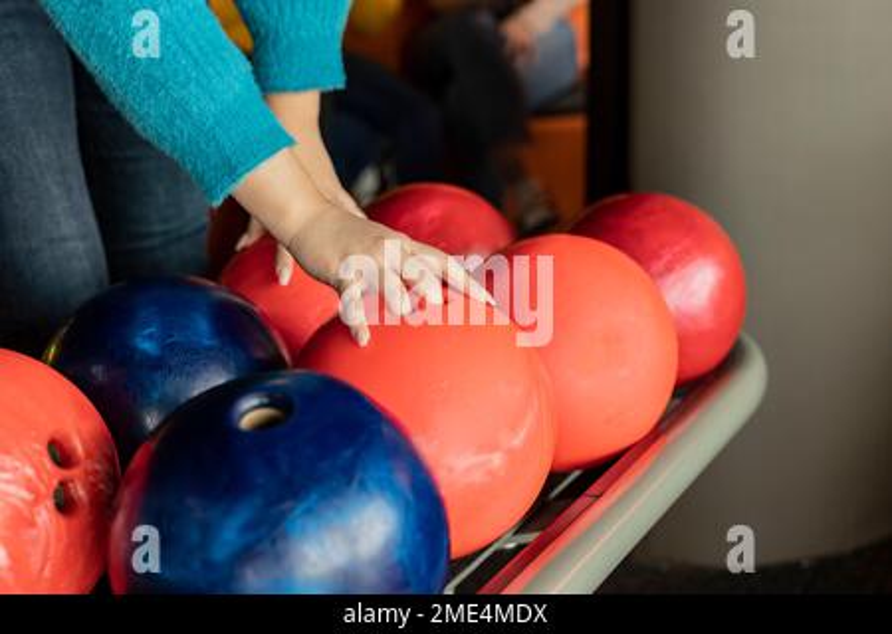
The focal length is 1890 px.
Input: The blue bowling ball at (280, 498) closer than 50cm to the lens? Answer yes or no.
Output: No
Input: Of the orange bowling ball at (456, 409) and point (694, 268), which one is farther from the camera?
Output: Point (694, 268)
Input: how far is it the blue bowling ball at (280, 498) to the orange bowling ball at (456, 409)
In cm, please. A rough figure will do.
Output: Approximately 21cm
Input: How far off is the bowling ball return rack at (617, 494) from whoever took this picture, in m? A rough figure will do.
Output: Approximately 1.55m
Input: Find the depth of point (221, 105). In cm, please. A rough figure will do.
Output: Approximately 144cm
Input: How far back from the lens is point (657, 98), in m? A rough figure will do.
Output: Approximately 2.12m
